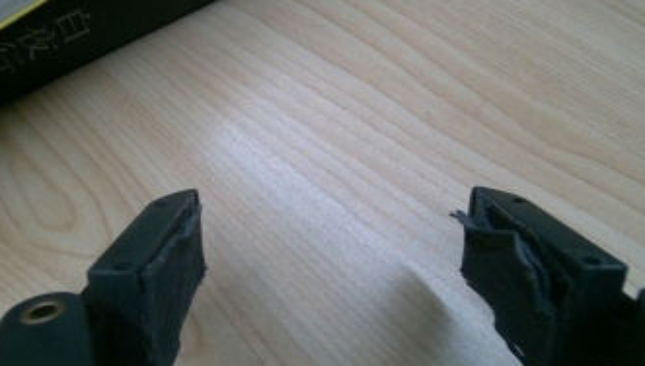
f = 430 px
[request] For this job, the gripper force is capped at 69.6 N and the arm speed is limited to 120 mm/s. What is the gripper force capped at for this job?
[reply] The gripper force is capped at 69.6 N.
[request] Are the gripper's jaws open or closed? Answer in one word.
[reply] Open
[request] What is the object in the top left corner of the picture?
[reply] It is a black, book-like object with pale characters along its side and a yellow edge.
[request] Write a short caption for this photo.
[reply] Robot gripper over a wooden tabletop
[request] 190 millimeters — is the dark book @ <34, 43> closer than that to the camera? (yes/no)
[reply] yes
